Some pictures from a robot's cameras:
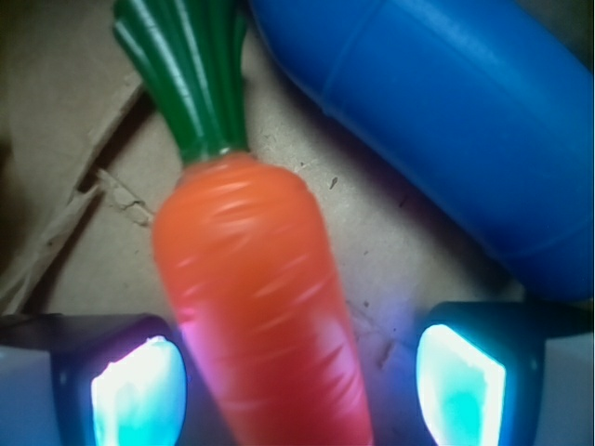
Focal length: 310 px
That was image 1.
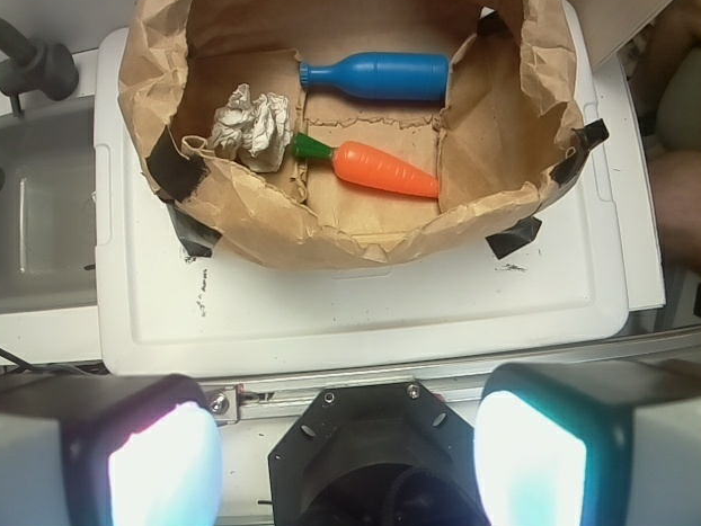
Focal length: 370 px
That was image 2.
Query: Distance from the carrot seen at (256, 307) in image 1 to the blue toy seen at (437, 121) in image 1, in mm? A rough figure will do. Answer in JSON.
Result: {"result_mm": 38}
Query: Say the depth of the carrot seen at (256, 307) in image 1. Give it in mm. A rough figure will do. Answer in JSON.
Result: {"result_mm": 42}
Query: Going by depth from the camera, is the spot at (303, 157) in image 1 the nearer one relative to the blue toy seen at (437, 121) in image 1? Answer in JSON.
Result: {"result": false}
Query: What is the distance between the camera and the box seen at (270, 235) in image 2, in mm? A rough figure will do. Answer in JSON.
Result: {"result_mm": 165}
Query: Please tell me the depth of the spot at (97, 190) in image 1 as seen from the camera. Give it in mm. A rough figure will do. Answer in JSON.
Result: {"result_mm": 67}
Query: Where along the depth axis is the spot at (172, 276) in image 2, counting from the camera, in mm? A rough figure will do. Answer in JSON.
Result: {"result_mm": 278}
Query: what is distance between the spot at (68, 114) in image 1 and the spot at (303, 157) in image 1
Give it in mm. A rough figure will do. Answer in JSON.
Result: {"result_mm": 56}
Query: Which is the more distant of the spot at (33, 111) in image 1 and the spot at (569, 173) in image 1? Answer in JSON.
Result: {"result": "spot at (33, 111) in image 1"}
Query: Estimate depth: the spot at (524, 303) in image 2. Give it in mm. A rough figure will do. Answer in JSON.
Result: {"result_mm": 284}
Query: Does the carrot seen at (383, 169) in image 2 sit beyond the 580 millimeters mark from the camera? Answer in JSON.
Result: {"result": false}
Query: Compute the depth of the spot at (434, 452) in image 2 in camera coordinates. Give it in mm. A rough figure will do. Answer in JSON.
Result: {"result_mm": 228}
